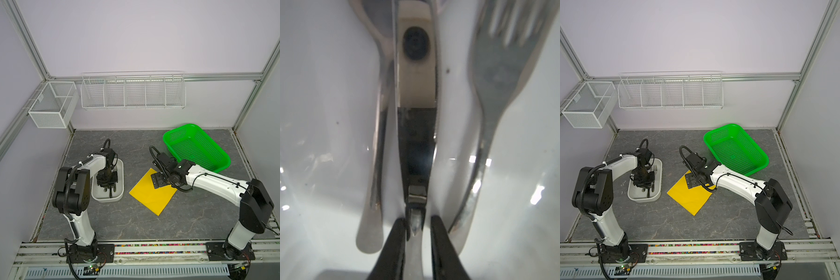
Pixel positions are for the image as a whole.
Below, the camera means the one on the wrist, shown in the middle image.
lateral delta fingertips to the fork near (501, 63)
Right: 0.031 meters
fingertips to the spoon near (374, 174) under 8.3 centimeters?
Yes
